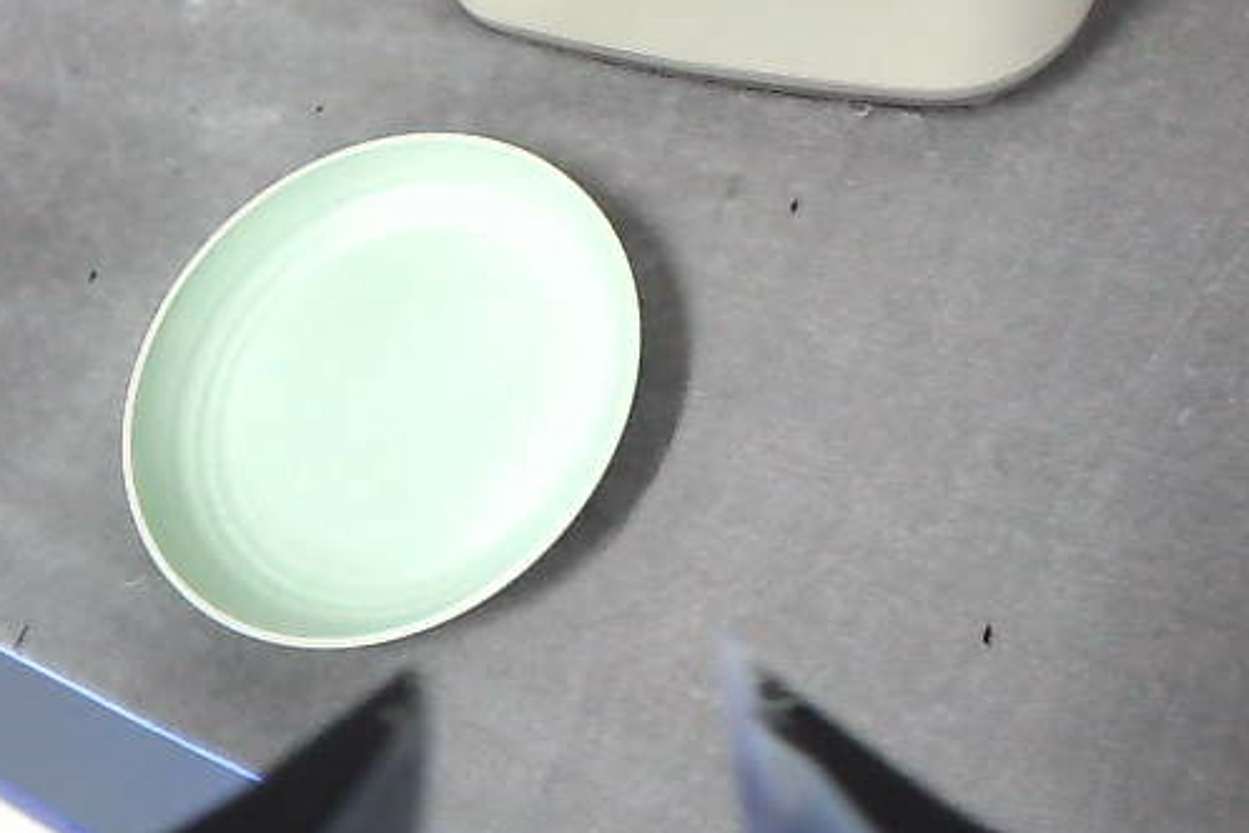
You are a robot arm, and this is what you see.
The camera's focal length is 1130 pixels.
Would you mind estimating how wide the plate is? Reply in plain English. The true width of the plate is 19.5 centimeters.
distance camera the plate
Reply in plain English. The scene depth at the plate is 41.2 centimeters.
